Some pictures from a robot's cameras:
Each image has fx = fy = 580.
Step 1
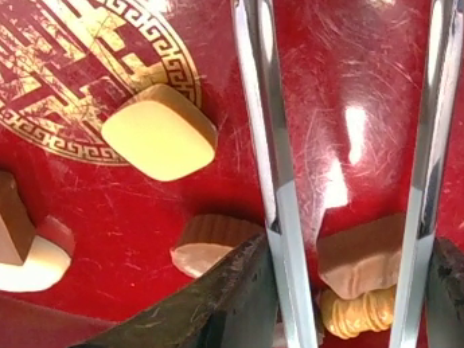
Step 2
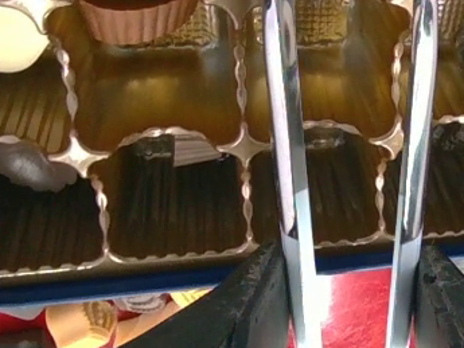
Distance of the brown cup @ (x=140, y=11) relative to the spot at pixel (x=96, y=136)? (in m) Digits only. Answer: 0.035
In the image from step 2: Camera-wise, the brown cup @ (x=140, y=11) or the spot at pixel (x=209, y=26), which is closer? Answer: brown cup @ (x=140, y=11)
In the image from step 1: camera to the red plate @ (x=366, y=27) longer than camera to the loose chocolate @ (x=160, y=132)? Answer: No.
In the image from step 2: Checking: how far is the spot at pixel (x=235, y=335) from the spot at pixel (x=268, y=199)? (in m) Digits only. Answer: 0.109
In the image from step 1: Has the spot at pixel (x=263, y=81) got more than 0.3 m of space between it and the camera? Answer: No.
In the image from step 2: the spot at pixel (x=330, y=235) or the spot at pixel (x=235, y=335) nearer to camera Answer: spot at pixel (x=235, y=335)
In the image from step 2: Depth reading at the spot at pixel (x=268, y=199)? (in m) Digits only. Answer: 0.194
